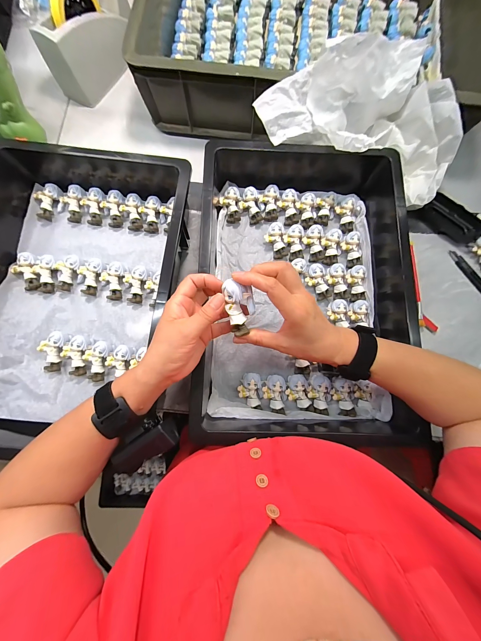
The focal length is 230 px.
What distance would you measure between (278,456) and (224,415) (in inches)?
5.04

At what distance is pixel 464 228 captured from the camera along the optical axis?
0.43m

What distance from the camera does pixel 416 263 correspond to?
1.418ft

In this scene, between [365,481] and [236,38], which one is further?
[236,38]

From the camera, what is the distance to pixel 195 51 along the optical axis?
46.5 cm

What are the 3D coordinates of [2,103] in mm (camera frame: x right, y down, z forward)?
(-381, -348, 372)

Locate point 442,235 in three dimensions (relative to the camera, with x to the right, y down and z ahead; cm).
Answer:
(38.4, -16.2, 44.3)

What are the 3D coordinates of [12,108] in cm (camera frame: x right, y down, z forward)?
(-37.6, -35.1, 38.4)

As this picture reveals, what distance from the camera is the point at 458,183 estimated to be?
488mm

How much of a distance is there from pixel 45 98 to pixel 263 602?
2.789ft

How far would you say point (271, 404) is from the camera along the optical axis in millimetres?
374

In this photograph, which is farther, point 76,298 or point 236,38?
point 236,38

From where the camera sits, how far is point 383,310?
400 millimetres

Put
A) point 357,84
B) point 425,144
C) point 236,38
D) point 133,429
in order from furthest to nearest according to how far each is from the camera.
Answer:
point 236,38 > point 425,144 > point 357,84 > point 133,429

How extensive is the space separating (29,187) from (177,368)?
462 mm

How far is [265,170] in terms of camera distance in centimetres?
43.7

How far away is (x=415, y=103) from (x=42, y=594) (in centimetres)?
69.0

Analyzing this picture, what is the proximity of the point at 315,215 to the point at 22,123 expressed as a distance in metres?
0.55

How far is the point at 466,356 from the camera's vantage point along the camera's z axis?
0.40m

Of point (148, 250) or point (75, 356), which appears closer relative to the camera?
point (75, 356)

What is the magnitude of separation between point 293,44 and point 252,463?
0.75 meters

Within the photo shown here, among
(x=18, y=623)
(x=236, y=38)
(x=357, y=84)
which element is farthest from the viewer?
(x=236, y=38)

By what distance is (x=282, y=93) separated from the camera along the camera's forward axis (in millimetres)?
352
